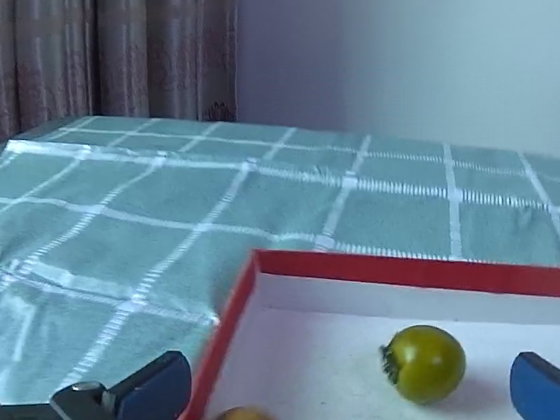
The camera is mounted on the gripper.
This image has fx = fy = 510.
With the green tomato at pixel 425,363 as the goal, is the required motion of the green checked cloth at pixel 92,224 to the left or to the right in the image? Right.
Does the green checked cloth at pixel 92,224 appear to the left or to the right of the red-rimmed white tray at pixel 504,279 in the frame? Left.
Which way, up or down in the image, would the green tomato at pixel 425,363 have to slide to end up at the red-rimmed white tray at pixel 504,279? Up.
In this photo, which way must the green checked cloth at pixel 92,224 travel vertically to reach the green tomato at pixel 425,363: up or down? Down.
For the green tomato at pixel 425,363 to reach the green checked cloth at pixel 92,224, which depth direction relative to the camera is needed: farther or closer? Farther.
